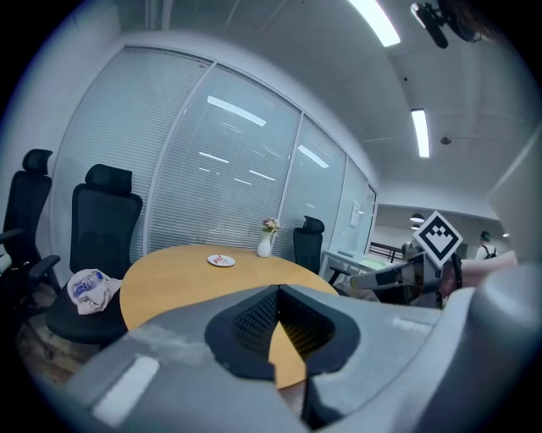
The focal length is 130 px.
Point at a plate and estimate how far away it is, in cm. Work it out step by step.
Location: (218, 260)
Edges: (207, 260), (235, 260)
Size in pixels = 235 - 207 = 28 px
True size ≈ 15.2 cm
Depth = focal length * true size / size in pixels = 130 * 15.2 / 28 = 70.6 cm
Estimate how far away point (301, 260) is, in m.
1.185
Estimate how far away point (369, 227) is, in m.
2.893
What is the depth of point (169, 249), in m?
0.606
